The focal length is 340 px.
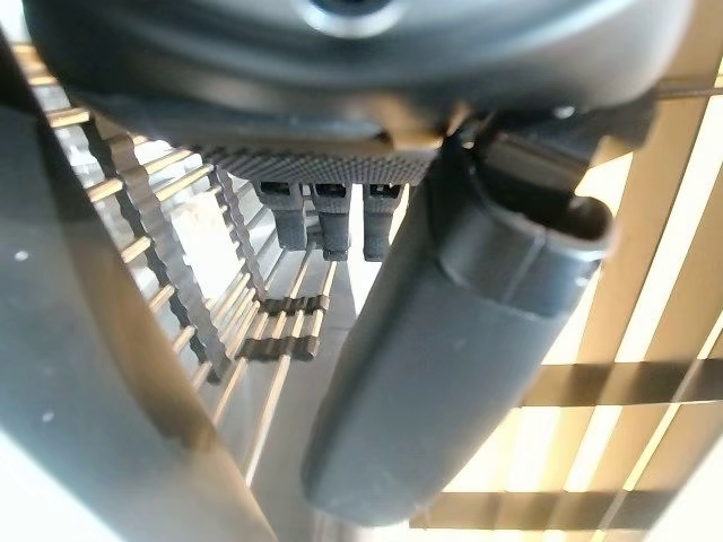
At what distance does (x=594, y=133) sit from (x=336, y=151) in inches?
1.70

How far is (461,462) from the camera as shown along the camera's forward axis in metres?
0.068

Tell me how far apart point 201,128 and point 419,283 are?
4.1 centimetres

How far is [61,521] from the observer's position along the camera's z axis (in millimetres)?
60

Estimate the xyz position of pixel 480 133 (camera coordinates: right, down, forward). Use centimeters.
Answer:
(1.5, -2.2, 5.1)

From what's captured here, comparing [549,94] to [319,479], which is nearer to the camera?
[549,94]

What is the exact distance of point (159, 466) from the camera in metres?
0.086

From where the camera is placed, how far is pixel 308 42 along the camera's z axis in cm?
4.1

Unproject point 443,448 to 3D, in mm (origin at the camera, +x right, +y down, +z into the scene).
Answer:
(12, 30, 64)

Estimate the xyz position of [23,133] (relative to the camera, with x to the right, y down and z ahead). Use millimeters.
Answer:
(-60, -26, 58)

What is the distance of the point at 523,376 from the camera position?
0.057 m

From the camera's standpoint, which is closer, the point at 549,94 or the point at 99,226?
the point at 549,94

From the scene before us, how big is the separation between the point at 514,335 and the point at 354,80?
4.2 cm

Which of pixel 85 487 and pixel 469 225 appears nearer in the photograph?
pixel 469 225

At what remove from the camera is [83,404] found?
0.067 meters

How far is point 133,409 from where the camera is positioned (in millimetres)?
78

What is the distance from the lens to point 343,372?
6.2 centimetres

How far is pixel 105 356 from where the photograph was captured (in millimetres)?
72

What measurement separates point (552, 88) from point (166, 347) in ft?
0.330

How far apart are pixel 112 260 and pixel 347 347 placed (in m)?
0.056

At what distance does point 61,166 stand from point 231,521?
112mm
